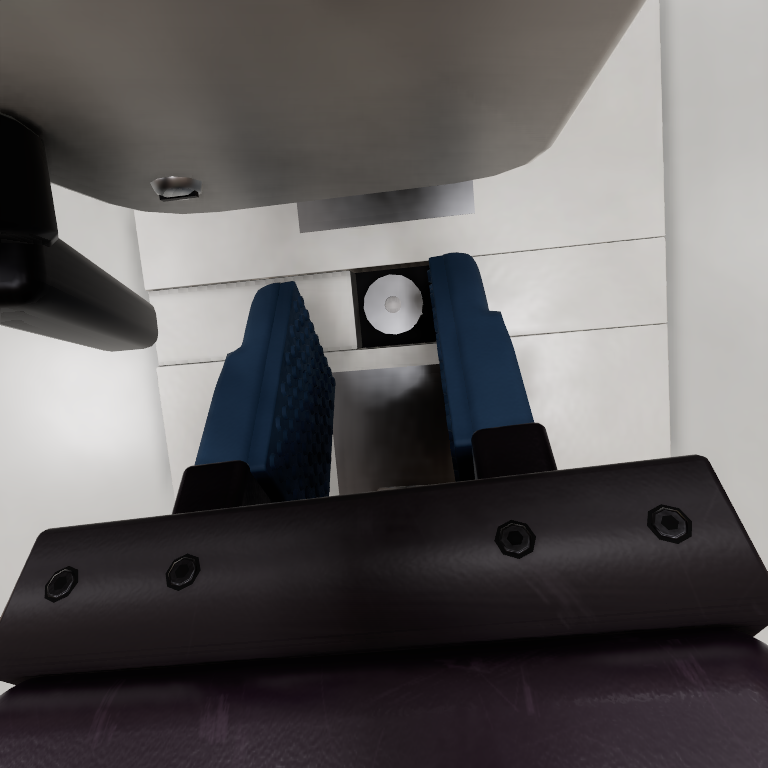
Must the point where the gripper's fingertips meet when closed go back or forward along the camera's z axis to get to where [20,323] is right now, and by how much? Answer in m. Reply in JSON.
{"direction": "back", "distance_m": 0.069}

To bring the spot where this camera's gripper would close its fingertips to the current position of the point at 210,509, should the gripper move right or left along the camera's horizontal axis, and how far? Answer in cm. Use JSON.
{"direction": "left", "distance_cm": 2.5}

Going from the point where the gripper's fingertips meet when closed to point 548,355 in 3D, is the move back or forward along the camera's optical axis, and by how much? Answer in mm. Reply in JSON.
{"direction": "forward", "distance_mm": 40}

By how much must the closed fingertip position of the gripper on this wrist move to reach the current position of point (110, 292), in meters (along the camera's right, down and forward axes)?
(-0.038, 0.001, -0.057)

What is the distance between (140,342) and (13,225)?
5.0cm

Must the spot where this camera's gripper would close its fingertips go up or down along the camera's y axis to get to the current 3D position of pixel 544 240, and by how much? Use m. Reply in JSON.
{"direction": "up", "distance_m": 0.033}

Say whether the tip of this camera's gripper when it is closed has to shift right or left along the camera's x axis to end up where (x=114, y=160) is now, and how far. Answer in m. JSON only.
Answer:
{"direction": "left", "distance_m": 0.030}

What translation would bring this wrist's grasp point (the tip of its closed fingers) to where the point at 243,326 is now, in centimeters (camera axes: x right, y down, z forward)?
(-4.9, -0.6, 5.3)

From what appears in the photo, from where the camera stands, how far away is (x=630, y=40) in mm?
157

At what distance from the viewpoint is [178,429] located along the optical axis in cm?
18.9

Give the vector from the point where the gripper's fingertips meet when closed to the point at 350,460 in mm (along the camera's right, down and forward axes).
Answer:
(-10, 43, 52)

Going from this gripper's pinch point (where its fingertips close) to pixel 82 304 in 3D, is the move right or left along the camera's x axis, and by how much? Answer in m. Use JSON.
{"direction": "left", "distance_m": 0.036}

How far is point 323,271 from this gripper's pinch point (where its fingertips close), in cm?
5.5

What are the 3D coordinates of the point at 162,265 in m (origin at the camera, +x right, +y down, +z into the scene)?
(-0.080, -0.043, 0.182)

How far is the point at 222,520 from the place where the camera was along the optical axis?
7.1 centimetres

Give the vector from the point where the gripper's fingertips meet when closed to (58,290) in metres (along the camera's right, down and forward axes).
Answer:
(-0.034, 0.004, -0.075)

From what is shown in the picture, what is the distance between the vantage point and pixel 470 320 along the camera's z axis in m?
0.097

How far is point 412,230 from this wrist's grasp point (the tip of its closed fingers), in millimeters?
56
